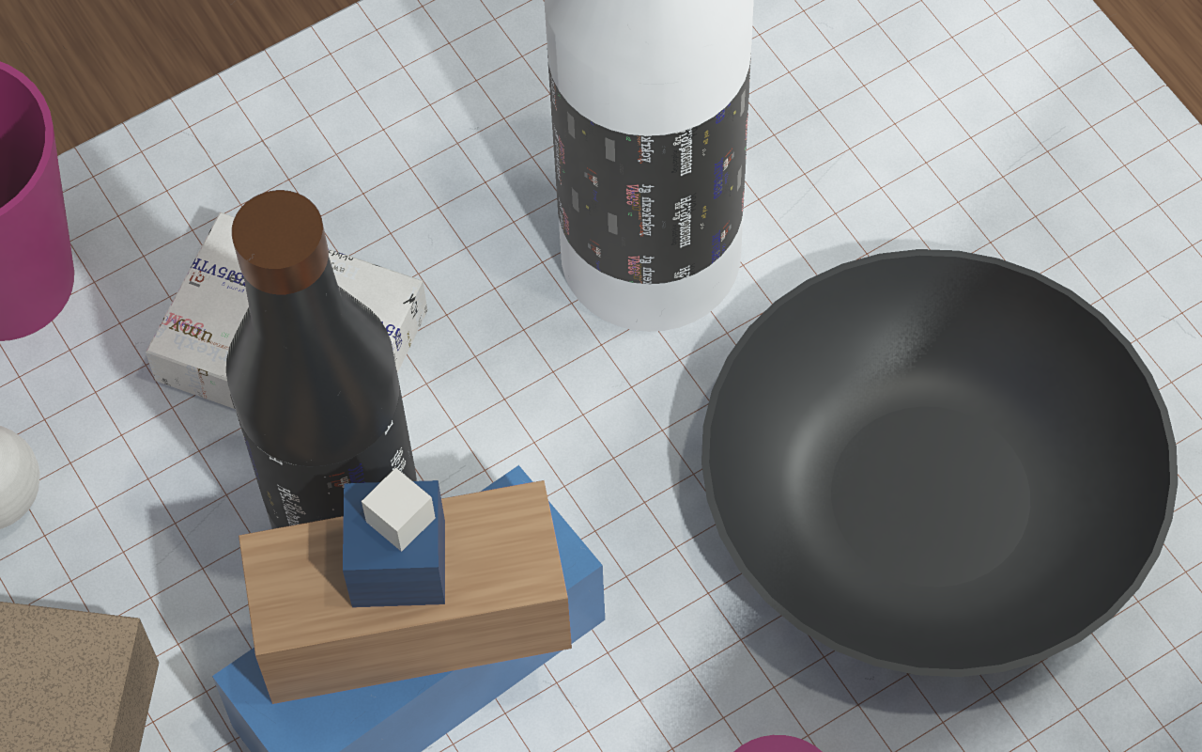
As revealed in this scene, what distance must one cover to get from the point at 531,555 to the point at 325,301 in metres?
0.127

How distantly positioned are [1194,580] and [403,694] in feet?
1.040

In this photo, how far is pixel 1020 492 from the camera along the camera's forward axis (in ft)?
3.594

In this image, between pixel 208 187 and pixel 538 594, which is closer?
pixel 538 594

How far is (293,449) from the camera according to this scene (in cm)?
97.3

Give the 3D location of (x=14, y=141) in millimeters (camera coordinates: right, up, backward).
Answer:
(-238, 95, -1113)

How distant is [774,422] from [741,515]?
0.049m

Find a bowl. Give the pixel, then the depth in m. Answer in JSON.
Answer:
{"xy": [939, 462], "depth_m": 1.102}

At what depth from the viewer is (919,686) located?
3.485 feet

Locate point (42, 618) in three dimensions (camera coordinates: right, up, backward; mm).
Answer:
(-210, -91, -1033)

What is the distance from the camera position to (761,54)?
120.0 centimetres

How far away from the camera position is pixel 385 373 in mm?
970

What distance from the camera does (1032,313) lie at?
1105mm

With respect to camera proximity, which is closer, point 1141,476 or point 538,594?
point 538,594

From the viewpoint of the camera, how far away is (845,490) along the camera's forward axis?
1.097m

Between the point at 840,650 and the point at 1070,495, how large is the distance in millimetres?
129

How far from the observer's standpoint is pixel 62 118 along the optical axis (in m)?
2.114

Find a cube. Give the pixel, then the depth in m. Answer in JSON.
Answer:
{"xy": [398, 509], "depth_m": 0.934}

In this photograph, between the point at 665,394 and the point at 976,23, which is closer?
the point at 665,394
